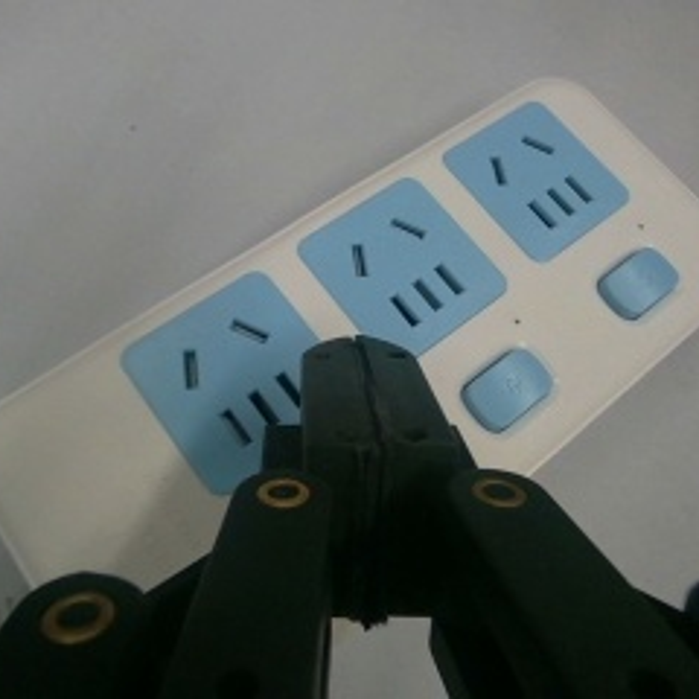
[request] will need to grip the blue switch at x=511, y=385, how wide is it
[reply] 1.1 centimeters.
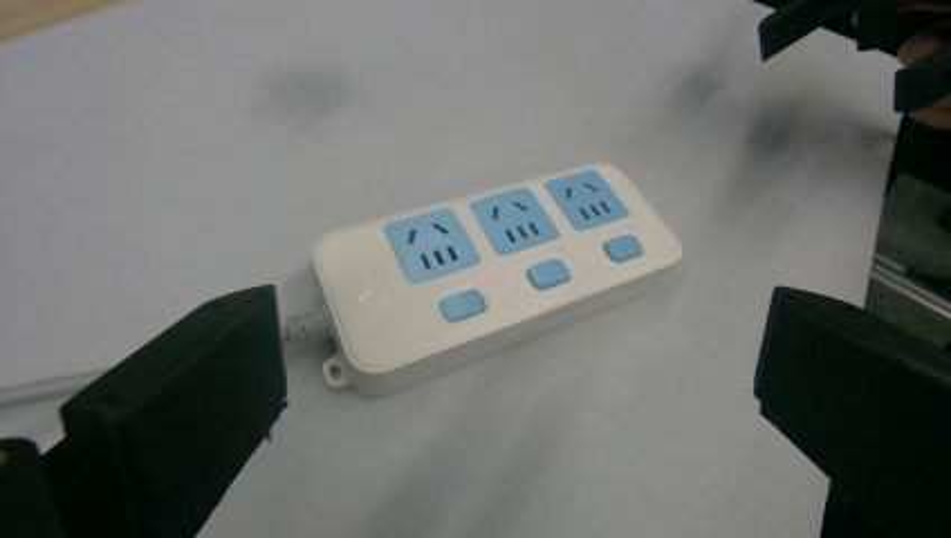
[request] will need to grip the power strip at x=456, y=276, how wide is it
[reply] 7.4 centimeters.
